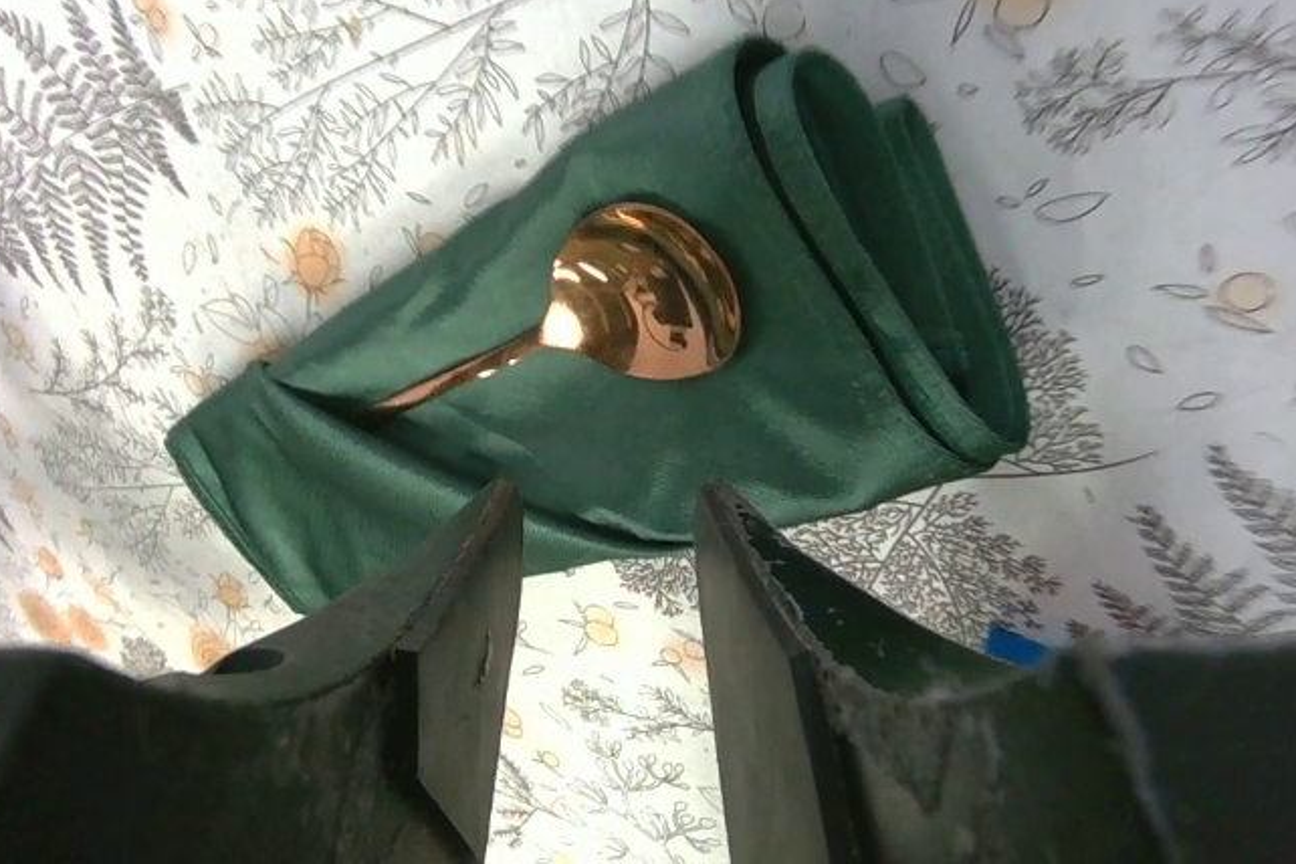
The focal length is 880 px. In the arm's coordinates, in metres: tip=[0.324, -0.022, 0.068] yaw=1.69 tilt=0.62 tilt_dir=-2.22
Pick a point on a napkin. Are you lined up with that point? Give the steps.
Napkin: pixel (862, 404)
Going straight down, the gripper lands at: (708, 388)
Gap right in the picture: about 0.033 m
Gap up in the picture: about 0.006 m
Picture right, in the arm's axes = (cos(yaw), sin(yaw)) = (cos(1.69), sin(1.69)) = (-0.119, 0.993)
Picture up, in the arm's axes = (-sin(yaw), cos(yaw)) = (-0.993, -0.119)
Move = gap right * picture right + gap up * picture up = 0.033 * (-0.119, 0.993) + 0.006 * (-0.993, -0.119) = (-0.010, 0.032) m
Goal = tip + move = (0.324, -0.022) + (-0.010, 0.032) = (0.314, 0.010) m
Length of the move = sqrt((-0.010)^2 + 0.032^2) = 0.034 m
Lined up (within 0.02 m)? 0.034 >= 0.02, so no
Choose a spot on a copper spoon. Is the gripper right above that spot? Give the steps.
Copper spoon: pixel (642, 313)
Going straight down, the gripper lands at: (708, 388)
Gap right in the picture: about -0.010 m
Gap up in the picture: about 0.019 m
Picture right, in the arm's axes = (cos(yaw), sin(yaw)) = (cos(1.69), sin(1.69)) = (-0.119, 0.993)
Picture up, in the arm's axes = (-sin(yaw), cos(yaw)) = (-0.993, -0.119)
Move = gap right * picture right + gap up * picture up = -0.010 * (-0.119, 0.993) + 0.019 * (-0.993, -0.119) = (-0.018, -0.012) m
Goal = tip + move = (0.324, -0.022) + (-0.018, -0.012) = (0.306, -0.034) m
Length of the move = sqrt((-0.018)^2 + (-0.012)^2) = 0.022 m
Lined up (within 0.02 m)? 0.022 >= 0.02, so no
